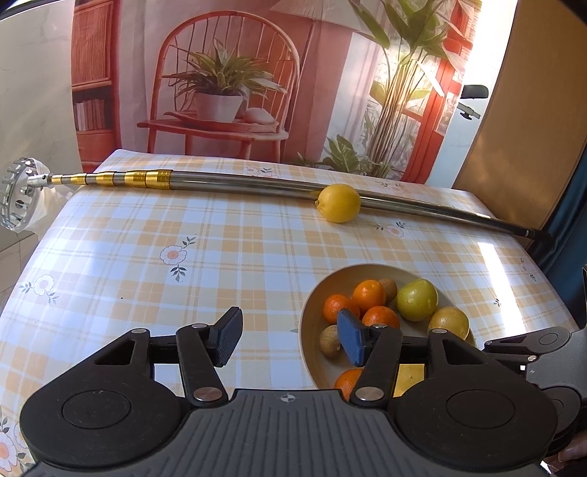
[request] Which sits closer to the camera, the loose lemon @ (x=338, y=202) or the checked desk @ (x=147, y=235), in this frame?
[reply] the checked desk
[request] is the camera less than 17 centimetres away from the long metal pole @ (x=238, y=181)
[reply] no
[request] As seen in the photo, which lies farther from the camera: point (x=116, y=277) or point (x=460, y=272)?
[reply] point (x=460, y=272)
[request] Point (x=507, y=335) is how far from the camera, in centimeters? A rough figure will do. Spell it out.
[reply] twenty-eight centimetres
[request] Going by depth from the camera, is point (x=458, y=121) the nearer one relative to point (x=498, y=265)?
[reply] no
